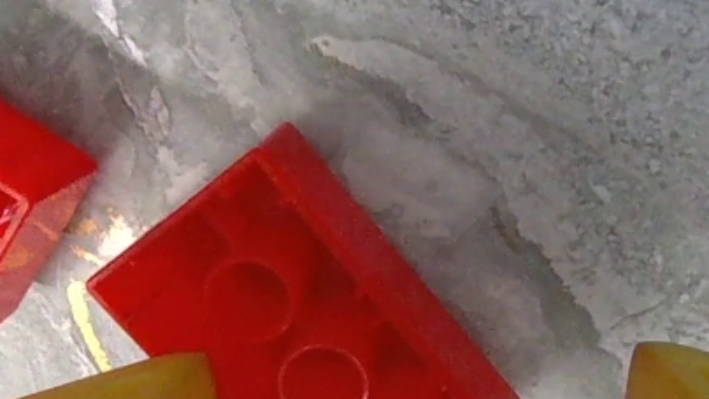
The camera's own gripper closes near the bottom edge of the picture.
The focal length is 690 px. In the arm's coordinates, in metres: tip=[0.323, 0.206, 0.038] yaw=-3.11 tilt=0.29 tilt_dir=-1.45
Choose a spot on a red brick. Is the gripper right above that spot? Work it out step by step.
Red brick: pixel (318, 375)
Where the gripper would land: (423, 355)
Gap right in the picture ≈ -0.015 m
Gap up in the picture ≈ -0.002 m
Picture right, in the arm's axes = (cos(yaw), sin(yaw)) = (cos(-3.11), sin(-3.11)) = (-1.000, -0.032)
Picture up, in the arm's axes = (-sin(yaw), cos(yaw)) = (0.032, -1.000)
Move = gap right × picture right + gap up × picture up = -0.015 × (-1.000, -0.032) + (-0.002) × (0.032, -1.000) = (0.015, 0.002) m
New position = tip + move = (0.323, 0.206) + (0.015, 0.002) = (0.338, 0.208) m
Length of the move = √(0.015² + 0.002²) = 0.015 m
Lined up (within 0.02 m)? 0.015 < 0.02, so yes
